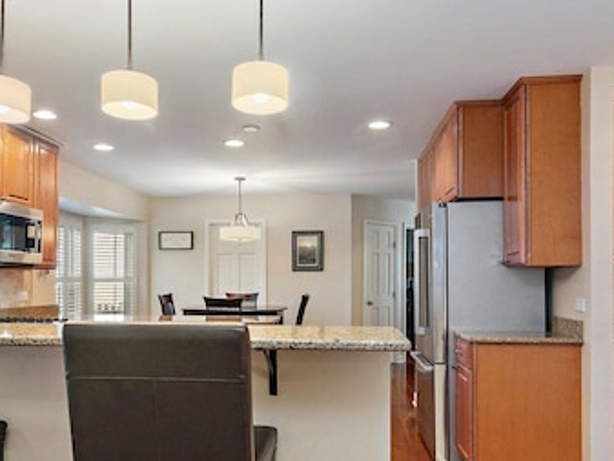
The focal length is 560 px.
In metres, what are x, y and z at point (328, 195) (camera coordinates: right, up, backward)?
(0.27, 0.43, -7.41)

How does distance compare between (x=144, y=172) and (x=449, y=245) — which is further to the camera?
(x=144, y=172)

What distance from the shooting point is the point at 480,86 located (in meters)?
3.49

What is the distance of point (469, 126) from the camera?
380 cm

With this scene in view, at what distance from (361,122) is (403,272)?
4380 mm

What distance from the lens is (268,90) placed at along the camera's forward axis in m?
1.84

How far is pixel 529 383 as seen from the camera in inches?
126

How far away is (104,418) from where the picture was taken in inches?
51.1

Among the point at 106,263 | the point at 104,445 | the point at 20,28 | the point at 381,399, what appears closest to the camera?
the point at 104,445

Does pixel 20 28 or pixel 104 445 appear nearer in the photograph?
pixel 104 445

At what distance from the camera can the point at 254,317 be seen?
199 inches

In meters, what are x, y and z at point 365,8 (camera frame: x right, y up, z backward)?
(0.24, 0.92, -2.45)

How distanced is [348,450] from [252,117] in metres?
2.75

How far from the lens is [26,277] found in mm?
4607

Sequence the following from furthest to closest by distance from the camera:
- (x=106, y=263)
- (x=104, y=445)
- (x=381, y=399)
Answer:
(x=106, y=263)
(x=381, y=399)
(x=104, y=445)

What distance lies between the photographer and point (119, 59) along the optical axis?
2902mm

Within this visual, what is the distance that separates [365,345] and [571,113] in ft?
7.99

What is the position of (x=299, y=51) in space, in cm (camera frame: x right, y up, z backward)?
(-4, 88, -288)

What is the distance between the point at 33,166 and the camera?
13.9 feet

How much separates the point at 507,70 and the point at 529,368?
1.68m

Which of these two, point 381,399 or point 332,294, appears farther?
point 332,294

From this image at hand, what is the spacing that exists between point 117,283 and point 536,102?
5.55m

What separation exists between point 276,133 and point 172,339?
3346mm
